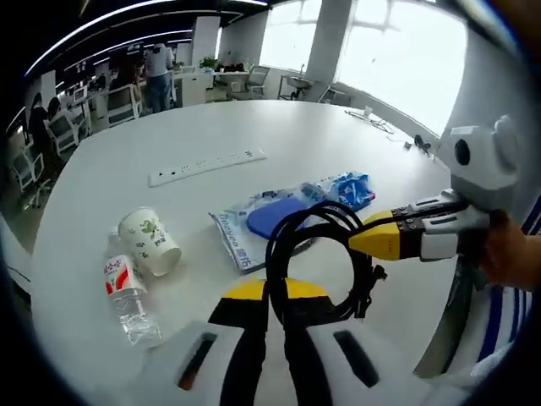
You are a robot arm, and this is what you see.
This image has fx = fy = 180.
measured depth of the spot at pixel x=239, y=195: 337 millimeters
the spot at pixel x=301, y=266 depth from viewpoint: 251 millimeters
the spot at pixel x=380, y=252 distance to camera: 121 millimeters
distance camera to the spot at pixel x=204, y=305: 185 millimeters
